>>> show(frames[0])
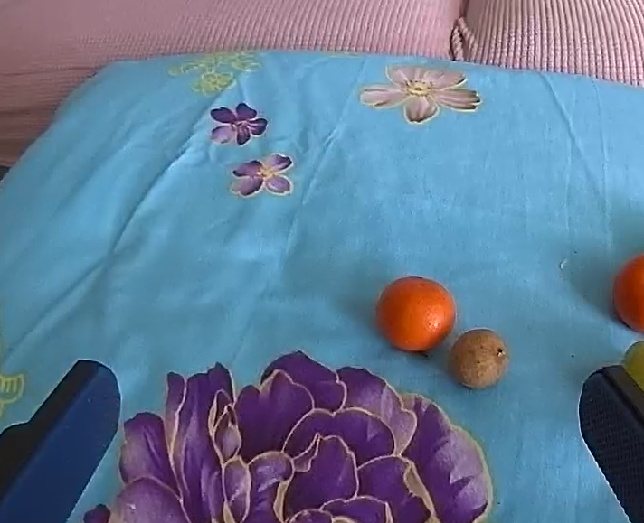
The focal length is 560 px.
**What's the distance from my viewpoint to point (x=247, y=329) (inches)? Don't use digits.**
ten inches

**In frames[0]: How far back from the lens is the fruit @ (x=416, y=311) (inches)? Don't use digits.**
ten inches

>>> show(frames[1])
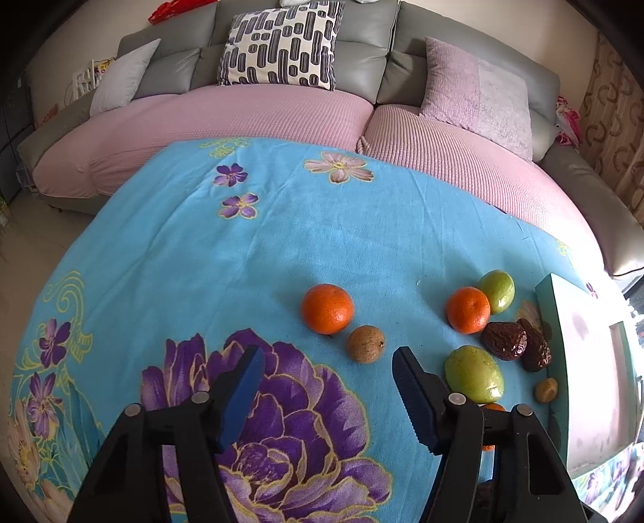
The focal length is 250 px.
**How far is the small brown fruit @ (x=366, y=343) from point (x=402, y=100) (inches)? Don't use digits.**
thirty-five inches

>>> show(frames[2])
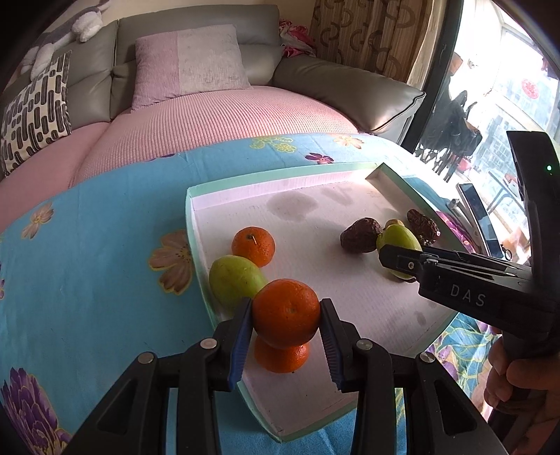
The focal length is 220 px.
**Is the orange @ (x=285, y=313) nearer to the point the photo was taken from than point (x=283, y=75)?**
yes

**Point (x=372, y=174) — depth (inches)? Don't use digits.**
twelve inches

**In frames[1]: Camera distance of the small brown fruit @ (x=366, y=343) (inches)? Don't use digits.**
six inches

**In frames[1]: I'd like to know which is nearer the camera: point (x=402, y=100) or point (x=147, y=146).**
point (x=147, y=146)

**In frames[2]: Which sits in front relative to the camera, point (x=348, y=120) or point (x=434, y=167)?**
point (x=348, y=120)

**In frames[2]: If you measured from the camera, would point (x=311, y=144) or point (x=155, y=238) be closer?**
point (x=155, y=238)

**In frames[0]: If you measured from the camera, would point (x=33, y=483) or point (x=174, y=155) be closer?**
point (x=33, y=483)

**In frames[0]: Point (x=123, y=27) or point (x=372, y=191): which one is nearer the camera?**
point (x=372, y=191)

